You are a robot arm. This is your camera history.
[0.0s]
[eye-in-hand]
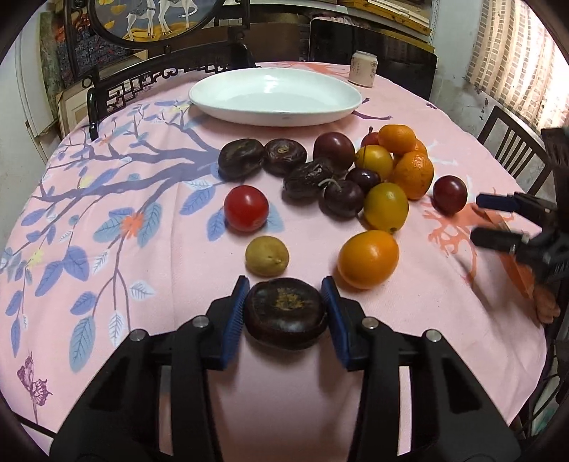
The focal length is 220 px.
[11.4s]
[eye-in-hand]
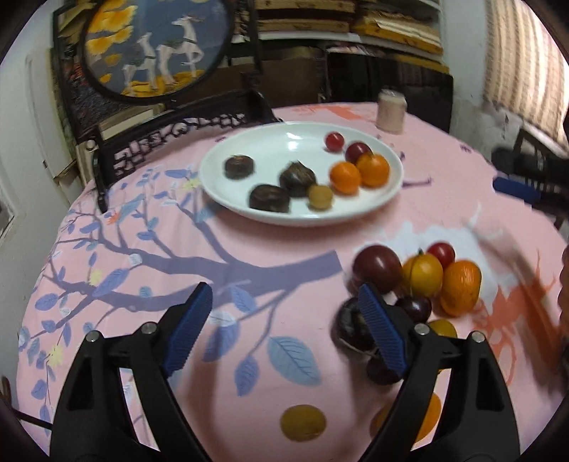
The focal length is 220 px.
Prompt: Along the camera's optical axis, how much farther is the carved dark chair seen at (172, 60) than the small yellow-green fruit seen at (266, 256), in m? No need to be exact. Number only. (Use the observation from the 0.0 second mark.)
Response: 0.19

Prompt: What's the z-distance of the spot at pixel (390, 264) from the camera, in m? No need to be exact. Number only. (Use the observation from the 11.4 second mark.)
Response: 0.14

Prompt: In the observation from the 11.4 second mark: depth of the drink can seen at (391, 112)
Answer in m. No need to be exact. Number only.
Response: 0.38

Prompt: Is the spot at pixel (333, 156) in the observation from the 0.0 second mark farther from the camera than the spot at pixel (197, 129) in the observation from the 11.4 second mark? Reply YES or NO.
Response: NO

